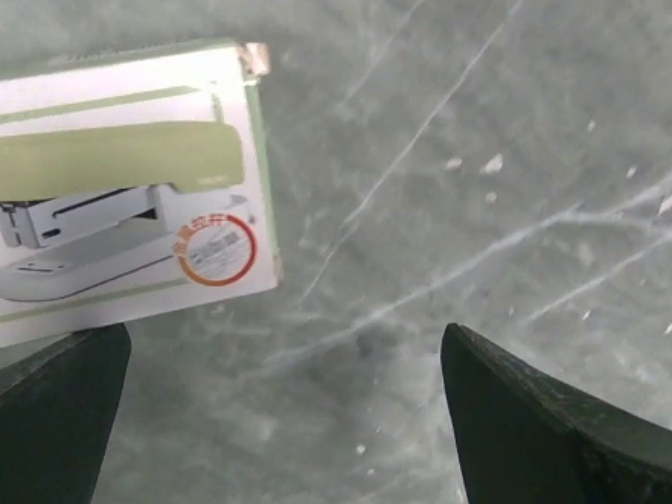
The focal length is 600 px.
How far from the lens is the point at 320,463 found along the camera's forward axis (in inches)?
7.80

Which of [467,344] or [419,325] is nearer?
[467,344]

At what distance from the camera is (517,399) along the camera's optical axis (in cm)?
10.6

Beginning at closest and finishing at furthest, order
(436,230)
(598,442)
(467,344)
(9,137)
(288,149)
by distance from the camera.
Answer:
(598,442), (9,137), (467,344), (288,149), (436,230)

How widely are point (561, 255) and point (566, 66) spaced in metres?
0.059

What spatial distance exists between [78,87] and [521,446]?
105 millimetres

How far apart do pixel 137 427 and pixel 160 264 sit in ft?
0.231

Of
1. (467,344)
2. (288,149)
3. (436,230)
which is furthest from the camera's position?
(436,230)

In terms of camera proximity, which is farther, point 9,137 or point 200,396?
point 200,396

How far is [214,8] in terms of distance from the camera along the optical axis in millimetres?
145

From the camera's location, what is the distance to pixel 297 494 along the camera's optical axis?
200 millimetres

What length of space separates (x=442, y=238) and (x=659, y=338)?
0.327 ft

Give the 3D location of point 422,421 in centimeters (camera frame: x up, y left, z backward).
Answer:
(-5.8, -2.9, -20.3)

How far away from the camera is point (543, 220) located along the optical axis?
0.191 m

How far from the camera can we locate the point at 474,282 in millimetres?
191

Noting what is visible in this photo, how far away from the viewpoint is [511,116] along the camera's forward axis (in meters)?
0.177

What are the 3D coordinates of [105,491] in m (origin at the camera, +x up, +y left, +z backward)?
(-0.074, 0.071, -0.179)

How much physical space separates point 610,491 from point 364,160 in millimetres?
111

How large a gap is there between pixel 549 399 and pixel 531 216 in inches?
3.91

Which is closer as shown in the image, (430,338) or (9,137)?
(9,137)

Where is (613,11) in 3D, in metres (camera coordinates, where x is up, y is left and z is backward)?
(0.069, -0.079, -0.175)

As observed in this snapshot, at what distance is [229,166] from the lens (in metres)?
0.126

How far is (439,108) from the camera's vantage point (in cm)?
17.0
